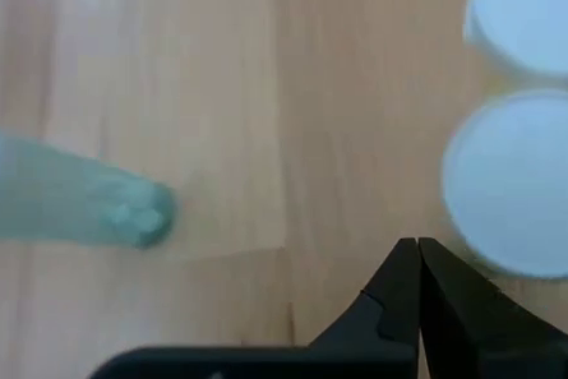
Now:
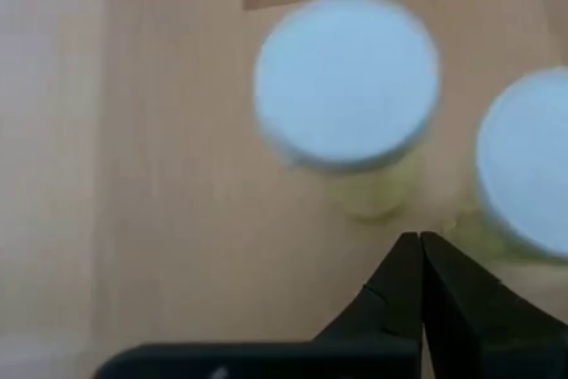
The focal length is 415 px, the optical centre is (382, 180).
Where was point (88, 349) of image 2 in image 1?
[291, 248]
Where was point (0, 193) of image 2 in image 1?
[209, 123]
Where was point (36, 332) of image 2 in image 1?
[248, 234]
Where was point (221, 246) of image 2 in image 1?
[399, 161]
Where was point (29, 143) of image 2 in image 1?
[227, 81]
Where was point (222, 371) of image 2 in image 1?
on the gripper
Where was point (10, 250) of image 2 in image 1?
[221, 169]
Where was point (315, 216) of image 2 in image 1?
hidden
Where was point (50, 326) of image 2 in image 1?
[258, 229]
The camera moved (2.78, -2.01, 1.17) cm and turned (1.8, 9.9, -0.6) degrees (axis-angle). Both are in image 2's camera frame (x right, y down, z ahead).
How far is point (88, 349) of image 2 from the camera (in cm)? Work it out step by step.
Same point in image 1: (291, 248)
Lens distortion: small
Corrected for the turn = (291, 248) rotated by (-1.8, -9.9, 0.6) degrees = (210, 264)
Parallax in x = 210 - 88 = 122 px
Pixels from centre = 210 - 382 = -172 px
Depth = (focal length · move right - pixels from centre · move ahead) / parallax = (415 · 2.78 - (-172) · 1.17) / 122 = (1153.7 - (-201.24)) / 122 = 1354.94 / 122 = 11.1 cm
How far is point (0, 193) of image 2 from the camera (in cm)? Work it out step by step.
Same point in image 1: (209, 123)
Lens distortion: small
Corrected for the turn = (209, 123) rotated by (-1.8, -9.9, 0.6) degrees = (119, 129)
Parallax in x = 119 - 0 = 119 px
Pixels from centre = 119 - 382 = -263 px
Depth = (focal length · move right - pixels from centre · move ahead) / parallax = (415 · 2.78 - (-263) · 1.17) / 119 = (1153.7 - (-307.71)) / 119 = 1461.41 / 119 = 12.3 cm
